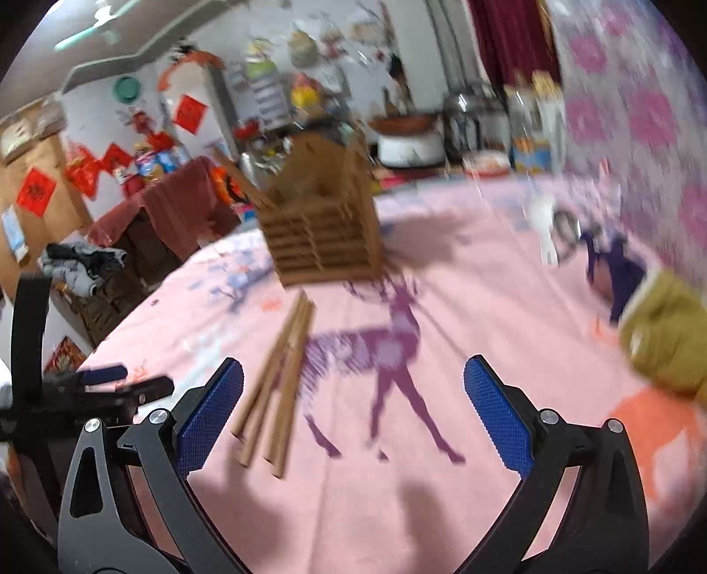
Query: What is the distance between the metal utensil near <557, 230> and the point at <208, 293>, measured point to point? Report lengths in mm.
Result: 570 mm
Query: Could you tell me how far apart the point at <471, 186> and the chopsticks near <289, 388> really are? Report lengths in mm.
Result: 541 mm
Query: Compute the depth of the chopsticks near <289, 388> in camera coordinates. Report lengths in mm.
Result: 224 mm
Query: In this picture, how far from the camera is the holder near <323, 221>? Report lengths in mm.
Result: 317 mm
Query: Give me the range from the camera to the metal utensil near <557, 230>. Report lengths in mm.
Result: 315 mm
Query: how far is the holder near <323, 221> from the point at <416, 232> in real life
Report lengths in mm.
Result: 172 mm
